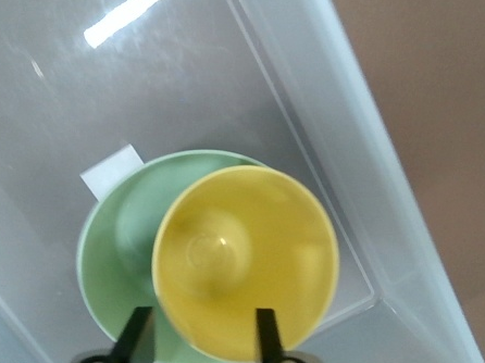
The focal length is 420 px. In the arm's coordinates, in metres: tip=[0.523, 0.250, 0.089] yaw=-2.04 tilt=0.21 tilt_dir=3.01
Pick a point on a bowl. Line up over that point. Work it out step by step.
Bowl: pixel (113, 254)
Going straight down, the gripper lands at: (202, 246)
Gap right in the image ≈ -0.050 m
Gap up in the image ≈ -0.007 m
Image right, in the arm's axes = (cos(yaw), sin(yaw)) = (cos(-2.04), sin(-2.04)) = (-0.452, -0.892)
Image up, in the arm's axes = (-sin(yaw), cos(yaw)) = (0.892, -0.452)
Move = gap right × image right + gap up × image up = -0.050 × (-0.452, -0.892) + (-0.007) × (0.892, -0.452) = (0.016, 0.048) m
New position = tip + move = (0.523, 0.250) + (0.016, 0.048) = (0.539, 0.298) m
Length of the move = √(0.016² + 0.048²) = 0.051 m
Lined up already (within 0.02 m)? 0.051 ≥ 0.02, so no
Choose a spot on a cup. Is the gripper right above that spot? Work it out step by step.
Cup: pixel (244, 263)
Going straight down, the gripper lands at: (202, 246)
Gap right in the image ≈ 0.024 m
Gap up in the image ≈ -0.009 m
Image right, in the arm's axes = (cos(yaw), sin(yaw)) = (cos(-2.04), sin(-2.04)) = (-0.452, -0.892)
Image up, in the arm's axes = (-sin(yaw), cos(yaw)) = (0.892, -0.452)
Move = gap right × image right + gap up × image up = 0.024 × (-0.452, -0.892) + (-0.009) × (0.892, -0.452) = (-0.019, -0.017) m
New position = tip + move = (0.523, 0.250) + (-0.019, -0.017) = (0.504, 0.233) m
Length of the move = √((-0.019)² + (-0.017)²) = 0.025 m
Lined up (within 0.02 m)? 0.025 ≥ 0.02, so no
